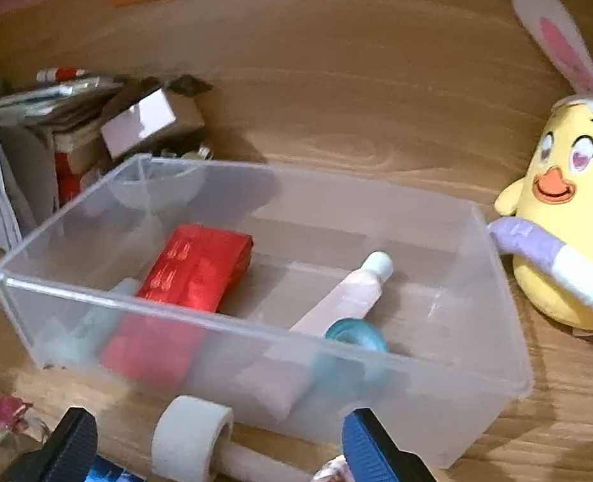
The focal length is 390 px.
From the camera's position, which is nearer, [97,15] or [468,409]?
[468,409]

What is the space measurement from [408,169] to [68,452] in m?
0.361

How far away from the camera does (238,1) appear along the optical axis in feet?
1.038

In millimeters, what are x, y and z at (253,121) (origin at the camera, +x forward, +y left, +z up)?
(377, 38, 120)

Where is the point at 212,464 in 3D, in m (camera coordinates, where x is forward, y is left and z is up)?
(0.146, 0.034, -0.095)

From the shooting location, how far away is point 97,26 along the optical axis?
13.37 inches

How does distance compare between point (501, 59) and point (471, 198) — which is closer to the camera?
point (501, 59)

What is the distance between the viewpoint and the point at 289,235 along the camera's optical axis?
29.8cm

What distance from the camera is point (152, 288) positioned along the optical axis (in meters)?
0.243

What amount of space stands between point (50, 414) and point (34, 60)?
41.4 cm

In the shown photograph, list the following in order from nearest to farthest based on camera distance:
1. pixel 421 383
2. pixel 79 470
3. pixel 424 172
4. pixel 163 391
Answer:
pixel 79 470, pixel 421 383, pixel 163 391, pixel 424 172

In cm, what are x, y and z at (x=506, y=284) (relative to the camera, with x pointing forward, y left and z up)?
(17.8, -10.7, -1.6)

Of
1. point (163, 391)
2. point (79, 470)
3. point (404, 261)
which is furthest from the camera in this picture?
point (404, 261)

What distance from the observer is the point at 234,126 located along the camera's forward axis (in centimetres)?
38.2

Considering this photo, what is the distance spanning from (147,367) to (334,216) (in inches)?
6.58

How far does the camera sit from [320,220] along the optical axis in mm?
286

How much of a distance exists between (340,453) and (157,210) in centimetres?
23.5

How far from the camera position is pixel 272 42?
1.094ft

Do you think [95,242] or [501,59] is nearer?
[95,242]

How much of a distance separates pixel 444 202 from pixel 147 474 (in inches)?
9.72

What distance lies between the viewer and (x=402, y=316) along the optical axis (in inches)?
10.34

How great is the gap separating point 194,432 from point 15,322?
0.414 feet

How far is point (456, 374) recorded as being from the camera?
5.10 inches
